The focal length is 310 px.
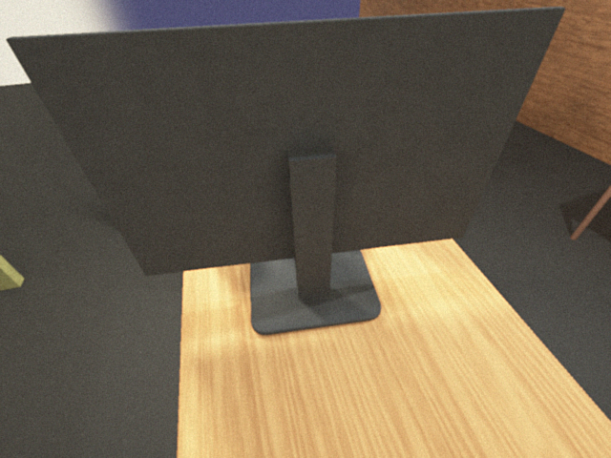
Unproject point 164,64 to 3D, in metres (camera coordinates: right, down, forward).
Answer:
(-0.133, -0.156, 0.294)

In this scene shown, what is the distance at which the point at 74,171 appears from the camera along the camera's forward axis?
238.4cm

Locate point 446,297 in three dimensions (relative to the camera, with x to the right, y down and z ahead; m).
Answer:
(0.246, 0.119, 0.545)

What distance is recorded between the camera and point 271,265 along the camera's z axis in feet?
1.947

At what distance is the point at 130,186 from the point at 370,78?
0.304 m

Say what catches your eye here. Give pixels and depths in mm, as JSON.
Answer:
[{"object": "monitor", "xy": [305, 97], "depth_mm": 334}]

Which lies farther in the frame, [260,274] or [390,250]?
[390,250]

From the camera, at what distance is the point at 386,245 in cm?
51.5

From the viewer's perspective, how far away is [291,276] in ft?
1.883

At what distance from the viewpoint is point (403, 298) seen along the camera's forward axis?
54.5 centimetres

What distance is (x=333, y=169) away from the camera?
1.209ft

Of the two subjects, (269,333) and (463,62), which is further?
(269,333)

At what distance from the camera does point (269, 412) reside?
41.8 cm

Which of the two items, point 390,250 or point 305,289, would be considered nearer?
point 305,289

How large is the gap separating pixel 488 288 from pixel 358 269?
231mm

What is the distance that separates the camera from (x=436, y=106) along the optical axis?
0.362m

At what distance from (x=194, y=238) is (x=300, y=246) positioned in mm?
152

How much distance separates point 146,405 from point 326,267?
1094mm
